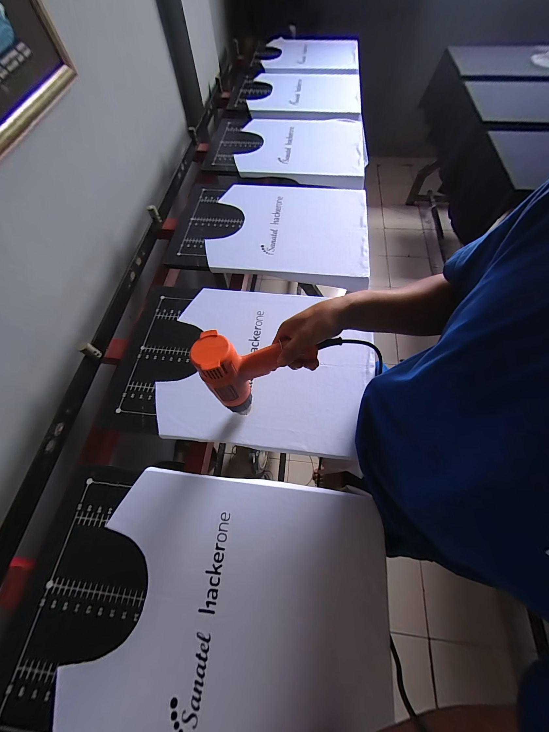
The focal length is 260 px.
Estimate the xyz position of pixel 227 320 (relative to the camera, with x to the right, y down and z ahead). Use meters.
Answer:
(-0.120, -0.117, 0.666)

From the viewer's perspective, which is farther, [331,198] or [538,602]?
[331,198]

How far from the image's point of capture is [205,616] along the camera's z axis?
41.3 centimetres

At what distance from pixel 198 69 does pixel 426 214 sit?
6.456ft

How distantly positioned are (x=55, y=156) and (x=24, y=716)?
4.873 ft

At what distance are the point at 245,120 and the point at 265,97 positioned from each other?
0.701ft

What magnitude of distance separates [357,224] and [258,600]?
3.194 feet

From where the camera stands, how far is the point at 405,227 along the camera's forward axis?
222.2 cm

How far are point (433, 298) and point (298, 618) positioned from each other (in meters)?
0.546

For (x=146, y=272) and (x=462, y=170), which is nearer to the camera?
(x=146, y=272)

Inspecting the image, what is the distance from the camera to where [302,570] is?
1.456 feet

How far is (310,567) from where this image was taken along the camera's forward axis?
1.460 ft

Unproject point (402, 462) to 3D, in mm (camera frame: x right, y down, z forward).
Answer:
(164, 124, 331)

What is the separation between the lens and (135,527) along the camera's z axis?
46.8cm

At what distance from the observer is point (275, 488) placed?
490 mm

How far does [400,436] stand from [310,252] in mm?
624

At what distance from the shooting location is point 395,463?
34.3 centimetres

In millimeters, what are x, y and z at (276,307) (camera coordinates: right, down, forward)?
(6, -155, 687)

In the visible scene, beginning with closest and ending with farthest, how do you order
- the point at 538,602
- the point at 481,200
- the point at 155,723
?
the point at 538,602
the point at 155,723
the point at 481,200

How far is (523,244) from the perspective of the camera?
9.23 inches

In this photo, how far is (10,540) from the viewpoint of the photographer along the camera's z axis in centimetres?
47.5

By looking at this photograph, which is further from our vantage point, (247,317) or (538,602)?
(247,317)

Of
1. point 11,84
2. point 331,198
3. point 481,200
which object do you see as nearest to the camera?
point 11,84
